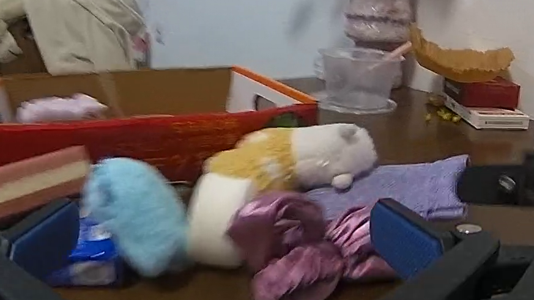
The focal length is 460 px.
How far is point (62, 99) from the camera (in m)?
0.54
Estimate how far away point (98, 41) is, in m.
1.21
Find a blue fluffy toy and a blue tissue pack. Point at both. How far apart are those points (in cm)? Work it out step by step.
Blue fluffy toy: at (137, 215), depth ≈ 25.9 cm
Blue tissue pack: at (91, 258), depth ≈ 24.9 cm
Gap across the image ≈ 3.7 cm
Depth gap = 25.9 - 24.9 = 1.0 cm
Straight-line distance = √(gap across the image² + depth gap²) = √(3.7² + 1.0²) = 3.8 cm
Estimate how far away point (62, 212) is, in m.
0.12
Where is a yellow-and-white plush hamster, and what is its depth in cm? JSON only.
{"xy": [302, 157], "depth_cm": 35.2}
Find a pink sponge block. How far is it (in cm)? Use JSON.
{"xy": [21, 190], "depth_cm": 27.1}
